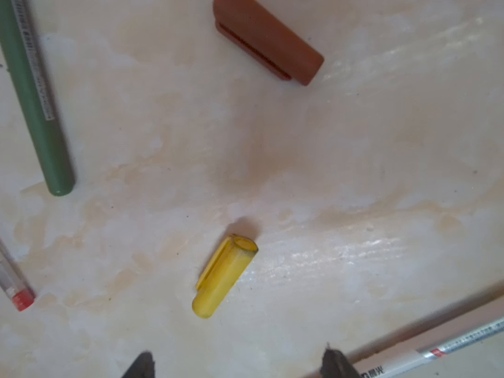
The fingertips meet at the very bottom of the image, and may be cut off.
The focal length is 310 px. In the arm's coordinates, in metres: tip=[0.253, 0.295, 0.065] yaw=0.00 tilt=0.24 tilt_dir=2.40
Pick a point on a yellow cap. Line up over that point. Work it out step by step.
Yellow cap: at (235, 253)
Spot straight below the gripper: (258, 274)
Error right in the picture ~ -0.009 m
Error up in the picture ~ 0.014 m
Picture right, in the arm's axes = (cos(yaw), sin(yaw)) = (cos(0.00), sin(0.00)) = (1.000, 0.000)
Picture up, in the arm's axes = (-sin(yaw), cos(yaw)) = (0.000, 1.000)
Move = error right * picture right + error up * picture up = -0.009 * (1.000, 0.000) + 0.014 * (0.000, 1.000) = (-0.009, 0.014) m
Goal = tip + move = (0.253, 0.295) + (-0.009, 0.014) = (0.244, 0.309) m
Distance to move = sqrt((-0.009)**2 + 0.014**2) = 0.017 m
Lined up before moving (within 0.02 m)? 0.017 < 0.02, so yes
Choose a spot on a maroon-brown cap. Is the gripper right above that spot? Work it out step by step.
Maroon-brown cap: at (248, 24)
Spot straight below the gripper: (258, 274)
Error right in the picture ~ -0.005 m
Error up in the picture ~ 0.097 m
Picture right, in the arm's axes = (cos(yaw), sin(yaw)) = (cos(0.00), sin(0.00)) = (1.000, 0.000)
Picture up, in the arm's axes = (-sin(yaw), cos(yaw)) = (0.000, 1.000)
Move = error right * picture right + error up * picture up = -0.005 * (1.000, 0.000) + 0.097 * (0.000, 1.000) = (-0.005, 0.097) m
Goal = tip + move = (0.253, 0.295) + (-0.005, 0.097) = (0.248, 0.392) m
Distance to move = sqrt((-0.005)**2 + 0.097**2) = 0.097 m
Lined up (within 0.02 m)? 0.097 >= 0.02, so no
